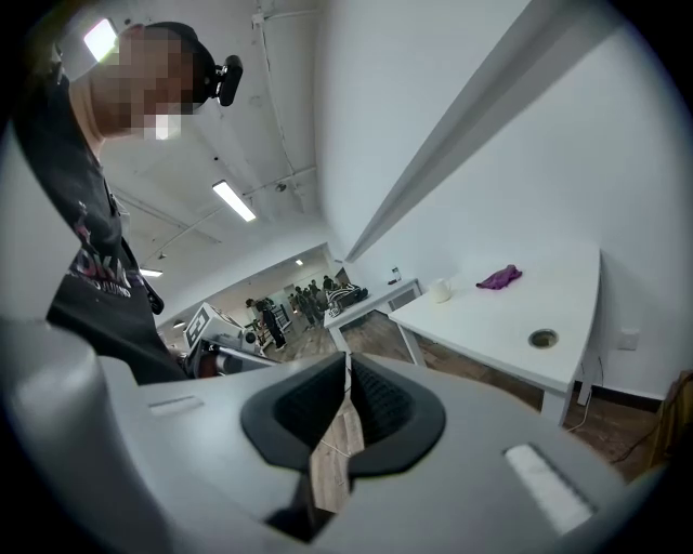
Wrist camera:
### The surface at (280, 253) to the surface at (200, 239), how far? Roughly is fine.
Approx. 7ft

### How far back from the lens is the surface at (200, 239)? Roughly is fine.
Approx. 11ft

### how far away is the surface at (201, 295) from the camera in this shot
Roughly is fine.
Approx. 11ft

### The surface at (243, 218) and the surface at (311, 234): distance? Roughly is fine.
Approx. 6ft

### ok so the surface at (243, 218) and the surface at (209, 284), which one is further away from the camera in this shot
The surface at (209, 284)

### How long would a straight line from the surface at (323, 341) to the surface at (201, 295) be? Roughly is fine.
Approx. 11ft

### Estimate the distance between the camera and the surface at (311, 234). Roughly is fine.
Approx. 13ft

